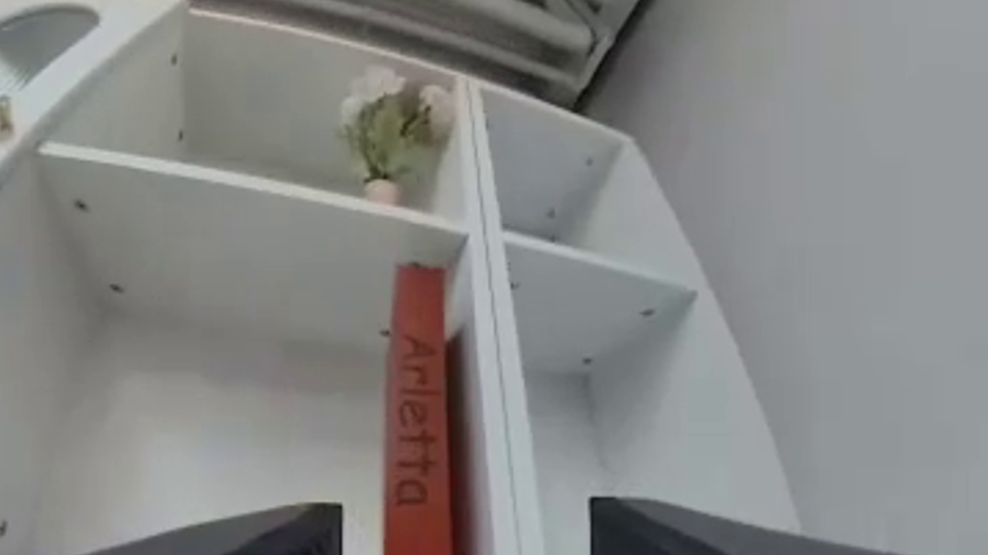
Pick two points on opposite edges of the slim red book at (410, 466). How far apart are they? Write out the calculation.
Physical span ≈ 3.9 cm
Edge pixels: (383, 467), (452, 465)
Apparent span = √((452 − 383)² + (467 − 465)²) = 69 px
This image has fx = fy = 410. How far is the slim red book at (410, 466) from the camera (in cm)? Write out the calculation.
Depth = focal length × physical span ÷ apparent span = 410 × 3.9 ÷ 69 = 23.2 cm
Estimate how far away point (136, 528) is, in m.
0.317
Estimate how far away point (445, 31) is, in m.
1.088
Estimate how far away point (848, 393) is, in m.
0.528
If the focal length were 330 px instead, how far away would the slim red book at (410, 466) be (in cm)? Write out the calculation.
Depth = focal length × physical span ÷ apparent span = 330 × 3.9 ÷ 69 = 18.7 cm
